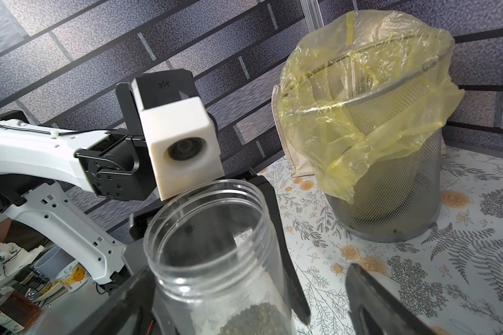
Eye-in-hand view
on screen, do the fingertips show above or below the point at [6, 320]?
above

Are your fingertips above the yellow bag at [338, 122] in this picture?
no

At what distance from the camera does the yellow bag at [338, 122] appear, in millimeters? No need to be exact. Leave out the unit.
258

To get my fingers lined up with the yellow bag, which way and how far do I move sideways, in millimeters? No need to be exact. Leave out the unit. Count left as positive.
-111

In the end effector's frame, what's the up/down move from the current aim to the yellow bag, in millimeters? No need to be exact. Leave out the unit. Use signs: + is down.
-8

